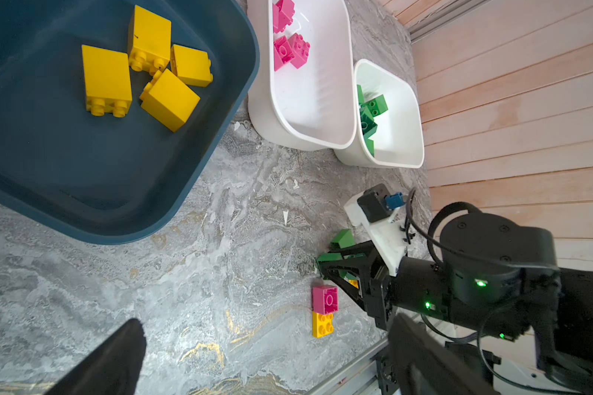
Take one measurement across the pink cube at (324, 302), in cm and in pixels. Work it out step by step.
Actual span ≈ 4.1 cm
Edges: (324, 285), (325, 314)
Apparent span = √((325 - 324)² + (314 - 285)²) = 29 px
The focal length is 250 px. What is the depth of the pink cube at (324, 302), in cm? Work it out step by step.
Depth = focal length × actual span / apparent span = 250 × 4.1 / 29 = 35.3 cm
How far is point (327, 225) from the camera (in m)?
0.402
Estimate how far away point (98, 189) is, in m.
0.215
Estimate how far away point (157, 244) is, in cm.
24.3
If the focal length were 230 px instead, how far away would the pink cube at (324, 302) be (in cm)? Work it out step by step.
Depth = focal length × actual span / apparent span = 230 × 4.1 / 29 = 32.5 cm
